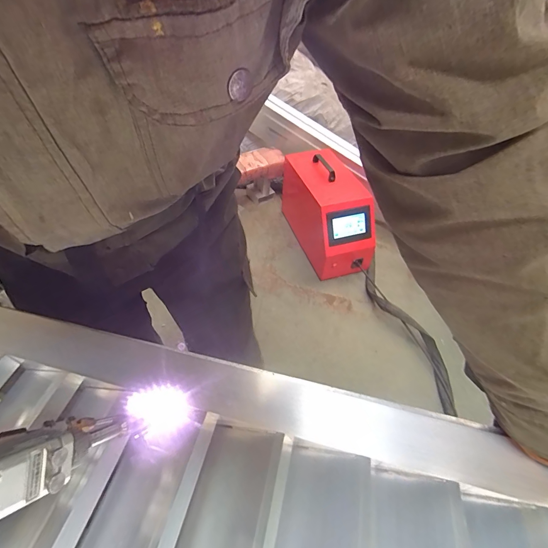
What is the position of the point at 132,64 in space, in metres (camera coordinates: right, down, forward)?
(-0.072, -0.108, 0.158)

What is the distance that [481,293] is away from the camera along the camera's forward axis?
0.233 metres

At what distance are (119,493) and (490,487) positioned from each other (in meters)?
0.325

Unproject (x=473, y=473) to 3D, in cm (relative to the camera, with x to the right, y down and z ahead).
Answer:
(17.6, 17.3, 30.9)

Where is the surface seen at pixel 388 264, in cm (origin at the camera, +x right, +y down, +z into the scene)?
(53.9, -5.4, 155.1)

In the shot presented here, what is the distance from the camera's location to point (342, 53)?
0.175 m

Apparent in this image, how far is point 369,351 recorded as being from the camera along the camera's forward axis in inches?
50.46

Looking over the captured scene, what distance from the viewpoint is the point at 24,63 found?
0.140 metres

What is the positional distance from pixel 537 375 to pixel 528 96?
20.3 centimetres

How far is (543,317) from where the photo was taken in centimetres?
21.9

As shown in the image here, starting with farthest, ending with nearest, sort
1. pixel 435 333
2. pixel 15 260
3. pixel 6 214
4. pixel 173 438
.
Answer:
pixel 435 333
pixel 15 260
pixel 173 438
pixel 6 214

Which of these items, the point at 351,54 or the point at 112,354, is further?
the point at 112,354

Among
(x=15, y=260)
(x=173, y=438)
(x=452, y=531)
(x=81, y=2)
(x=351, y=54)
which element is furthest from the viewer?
(x=15, y=260)

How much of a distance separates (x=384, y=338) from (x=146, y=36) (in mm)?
1328

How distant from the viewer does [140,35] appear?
0.487 feet

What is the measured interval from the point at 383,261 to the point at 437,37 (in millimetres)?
1485

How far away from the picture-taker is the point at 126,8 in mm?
136

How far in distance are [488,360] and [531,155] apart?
0.156 meters

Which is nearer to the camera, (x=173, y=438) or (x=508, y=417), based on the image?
(x=508, y=417)

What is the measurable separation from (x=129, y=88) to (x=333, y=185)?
1.343 m

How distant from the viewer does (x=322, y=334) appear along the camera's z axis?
132.0 centimetres

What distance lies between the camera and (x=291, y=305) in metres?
1.434

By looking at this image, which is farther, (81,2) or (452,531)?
(452,531)
